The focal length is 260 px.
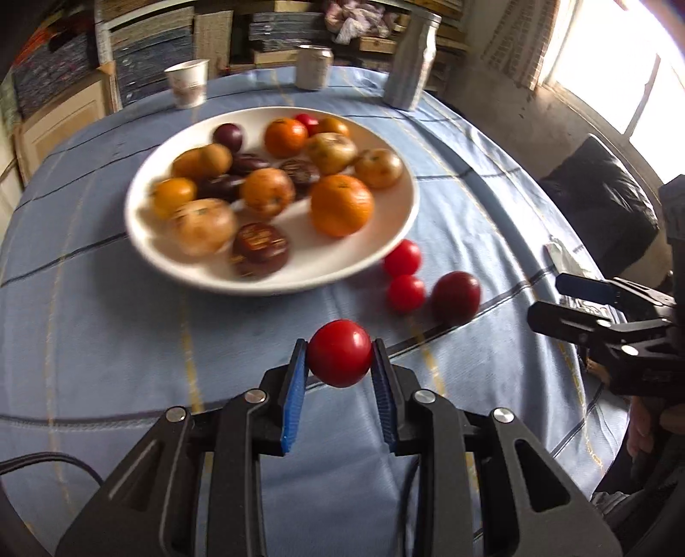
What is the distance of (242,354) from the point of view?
0.15 m

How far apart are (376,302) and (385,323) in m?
0.02

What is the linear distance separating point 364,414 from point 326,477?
0.05 m

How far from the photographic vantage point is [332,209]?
0.568 feet

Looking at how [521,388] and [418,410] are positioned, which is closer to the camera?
[418,410]

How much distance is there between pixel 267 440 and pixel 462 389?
14.9cm

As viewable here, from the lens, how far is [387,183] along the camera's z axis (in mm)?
221

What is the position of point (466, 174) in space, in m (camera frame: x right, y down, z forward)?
(0.169, -0.143, 0.300)

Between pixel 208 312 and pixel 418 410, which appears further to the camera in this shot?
pixel 208 312

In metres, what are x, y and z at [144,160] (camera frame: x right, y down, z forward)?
(-0.248, -0.156, 0.240)

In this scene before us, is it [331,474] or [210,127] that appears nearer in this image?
[331,474]

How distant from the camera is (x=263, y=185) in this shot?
16.9 cm

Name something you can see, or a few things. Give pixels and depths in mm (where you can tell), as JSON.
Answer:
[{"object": "metal can", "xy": [313, 66], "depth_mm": 347}, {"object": "paper cup", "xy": [187, 82], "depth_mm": 281}, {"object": "dark red plum", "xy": [455, 295], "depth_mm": 167}, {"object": "red tomato", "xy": [340, 351], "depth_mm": 106}, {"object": "tall grey carton", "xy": [412, 60]}, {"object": "white plate", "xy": [398, 222], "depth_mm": 190}]

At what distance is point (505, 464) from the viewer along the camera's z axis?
4.4 cm

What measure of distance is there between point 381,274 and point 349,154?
0.11 m

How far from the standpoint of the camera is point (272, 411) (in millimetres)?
74

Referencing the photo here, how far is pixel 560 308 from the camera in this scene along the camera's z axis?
0.337ft

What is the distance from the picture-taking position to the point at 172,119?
30.2 cm
